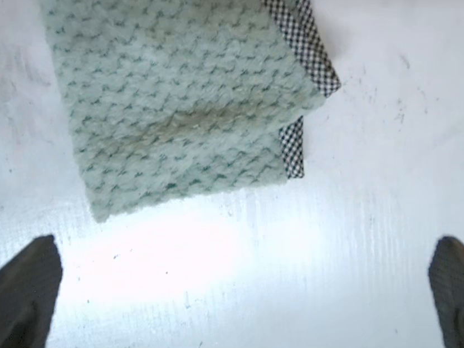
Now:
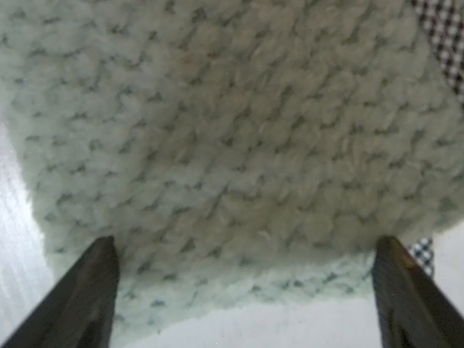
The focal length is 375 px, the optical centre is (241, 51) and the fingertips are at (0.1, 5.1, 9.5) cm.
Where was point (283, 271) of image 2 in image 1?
[207, 148]
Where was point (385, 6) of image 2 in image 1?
[251, 7]
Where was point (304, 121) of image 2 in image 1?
[216, 69]
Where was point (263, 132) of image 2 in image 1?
[195, 76]
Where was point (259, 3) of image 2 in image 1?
[188, 6]
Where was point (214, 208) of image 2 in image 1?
[170, 121]
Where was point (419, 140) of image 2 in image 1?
[276, 74]
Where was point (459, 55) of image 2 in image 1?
[290, 29]
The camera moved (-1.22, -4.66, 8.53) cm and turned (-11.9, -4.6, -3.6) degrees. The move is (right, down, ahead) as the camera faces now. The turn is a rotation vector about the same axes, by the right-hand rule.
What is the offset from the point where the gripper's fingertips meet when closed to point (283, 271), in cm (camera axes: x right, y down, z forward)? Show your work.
Match in image 1: (207, 148)
Lens distortion: small
Without the rotation = (207, 148) rotated by (11.9, 4.6, 3.6) degrees = (234, 67)
Shift in y = 67 − 271 = -204 px
Pixels from centre = 67 − 51 = 16 px
Depth = (focal length × move down − pixels from centre × move ahead) ÷ shift = (375 × (-4.66) − 16 × 8.53) ÷ (-204) = (-1747.5 − 136.48) ÷ (-204) = -1883.98 ÷ (-204) = 9.2 cm
Right of the camera ≈ 1.0 cm
Down from the camera ≈ 5.1 cm
From the fingertips = (right, down, depth) − fingertips = (1.0, 5.1, 9.2) − (0.1, 5.1, 9.5) = (0.9, 0.0, -0.3) cm
Between the fingers? yes
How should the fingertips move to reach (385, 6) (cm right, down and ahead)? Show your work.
Match in image 1: (251, 7)
Lens distortion: small
Without the rotation = (251, 7) rotated by (11.9, 4.6, 3.6) degrees = (288, -74)
Shift in x = 288 − 385 = -97 px
Pixels from centre = 288 − 241 = 47 px
Depth = (focal length × move right − pixels from centre × move ahead) ÷ shift = (375 × (-1.22) − 47 × 8.53) ÷ (-97) = (-457.5 − 400.91) ÷ (-97) = -858.41 ÷ (-97) = 8.8 cm
Right of the camera = (x − centre x) × depth ÷ focal length = (385 − 241) × 8.8 ÷ 375 = 3.4 cm
Down from the camera = (y − centre y) × depth ÷ focal length = (6 − 51) × 8.8 ÷ 375 = -1.1 cm
From the fingertips = (right, down, depth) − fingertips = (3.4, -1.1, 8.8) − (0.1, 5.1, 9.5) = (3.3, -6.2, -0.7) cm
Between the fingers? no
